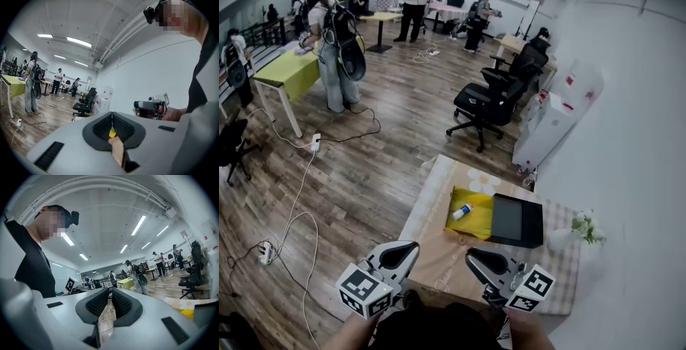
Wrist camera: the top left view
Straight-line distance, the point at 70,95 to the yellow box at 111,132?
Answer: 15.3 feet
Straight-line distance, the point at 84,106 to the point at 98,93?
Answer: 5.8 feet
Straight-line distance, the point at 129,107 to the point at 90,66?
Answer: 16.1 feet
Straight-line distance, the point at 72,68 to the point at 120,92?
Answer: 18.0 feet
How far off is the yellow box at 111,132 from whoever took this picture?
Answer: 1.2 feet
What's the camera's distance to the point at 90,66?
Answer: 15.1 feet
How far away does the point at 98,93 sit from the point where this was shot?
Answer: 10.7 feet
